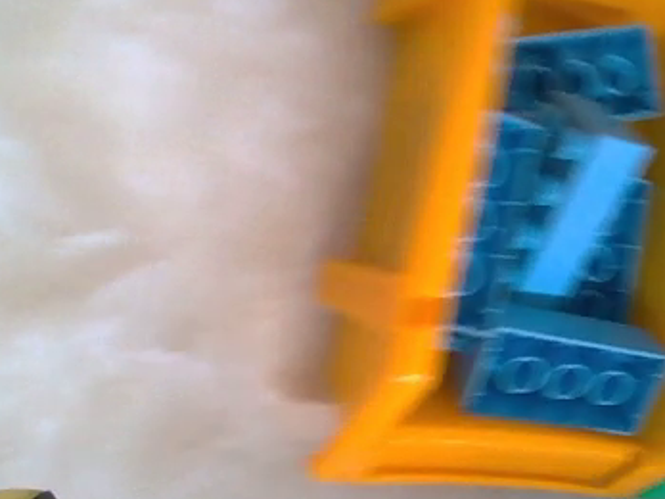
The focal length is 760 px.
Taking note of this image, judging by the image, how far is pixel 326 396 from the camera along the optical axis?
0.249 m

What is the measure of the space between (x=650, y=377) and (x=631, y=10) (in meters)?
0.123

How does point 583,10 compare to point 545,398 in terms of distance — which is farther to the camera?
point 583,10

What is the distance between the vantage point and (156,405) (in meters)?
0.232

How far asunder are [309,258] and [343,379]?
0.131 feet

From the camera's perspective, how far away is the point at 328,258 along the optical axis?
24.4 cm

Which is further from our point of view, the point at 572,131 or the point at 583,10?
the point at 583,10

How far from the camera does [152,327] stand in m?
0.231

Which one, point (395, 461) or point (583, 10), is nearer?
point (395, 461)

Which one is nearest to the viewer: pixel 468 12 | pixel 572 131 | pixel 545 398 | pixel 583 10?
pixel 468 12

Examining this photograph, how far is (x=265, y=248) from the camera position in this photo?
0.788 feet

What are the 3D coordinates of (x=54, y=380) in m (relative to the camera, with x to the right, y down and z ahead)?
(-0.078, 0.037, 0.223)

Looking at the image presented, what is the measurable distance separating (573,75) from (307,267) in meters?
0.110

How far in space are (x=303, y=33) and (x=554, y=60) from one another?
82mm

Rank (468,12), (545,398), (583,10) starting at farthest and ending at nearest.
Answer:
(583,10), (545,398), (468,12)

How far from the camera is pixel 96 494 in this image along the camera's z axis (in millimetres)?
228

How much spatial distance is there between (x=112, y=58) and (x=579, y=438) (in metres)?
0.181

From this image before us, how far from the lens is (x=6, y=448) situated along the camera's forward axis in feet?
0.723

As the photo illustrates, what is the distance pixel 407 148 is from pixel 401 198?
0.055ft

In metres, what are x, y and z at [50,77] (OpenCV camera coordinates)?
(-0.077, -0.047, 0.219)

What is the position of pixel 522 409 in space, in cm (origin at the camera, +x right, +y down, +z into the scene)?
(5.9, 5.0, 22.9)

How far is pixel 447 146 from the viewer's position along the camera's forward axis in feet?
0.568

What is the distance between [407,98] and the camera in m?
0.229
